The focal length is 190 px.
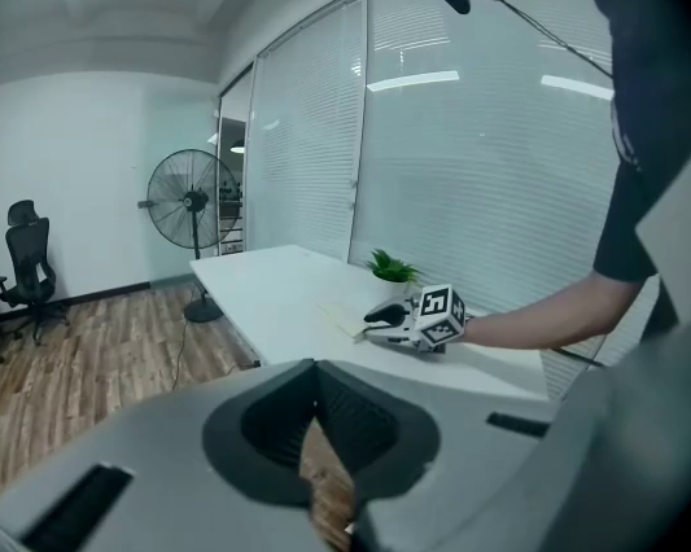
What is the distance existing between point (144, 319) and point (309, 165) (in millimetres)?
1928

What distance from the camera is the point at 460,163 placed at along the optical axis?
577 millimetres

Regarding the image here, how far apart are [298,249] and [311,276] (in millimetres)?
384

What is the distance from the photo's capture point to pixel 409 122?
62.5 centimetres

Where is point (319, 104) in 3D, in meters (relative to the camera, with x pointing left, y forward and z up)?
(0.109, 0.813, 0.908)

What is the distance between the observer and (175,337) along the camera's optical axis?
1.172 metres

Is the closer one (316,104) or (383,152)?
(383,152)

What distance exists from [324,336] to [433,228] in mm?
548

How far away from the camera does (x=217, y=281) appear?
581 millimetres

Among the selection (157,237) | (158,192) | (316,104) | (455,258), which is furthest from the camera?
(157,237)

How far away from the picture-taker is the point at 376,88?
63.8 cm

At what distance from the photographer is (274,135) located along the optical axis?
1060mm

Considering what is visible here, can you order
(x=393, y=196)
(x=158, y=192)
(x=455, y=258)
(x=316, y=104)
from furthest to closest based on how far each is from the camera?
(x=158, y=192) → (x=316, y=104) → (x=393, y=196) → (x=455, y=258)

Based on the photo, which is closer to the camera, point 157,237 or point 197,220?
point 197,220

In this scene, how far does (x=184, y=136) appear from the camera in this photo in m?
1.377

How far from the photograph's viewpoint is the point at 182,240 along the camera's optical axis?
1.256 m

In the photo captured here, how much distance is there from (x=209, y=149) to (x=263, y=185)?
4.345ft

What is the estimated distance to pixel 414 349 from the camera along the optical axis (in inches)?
17.10

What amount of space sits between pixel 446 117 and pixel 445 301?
26.56 inches

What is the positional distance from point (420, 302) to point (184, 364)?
1.466 metres

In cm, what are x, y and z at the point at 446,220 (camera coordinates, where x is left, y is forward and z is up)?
(-36.6, 66.0, 19.2)

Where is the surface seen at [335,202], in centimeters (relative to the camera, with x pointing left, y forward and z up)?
(4.5, 91.0, 35.6)
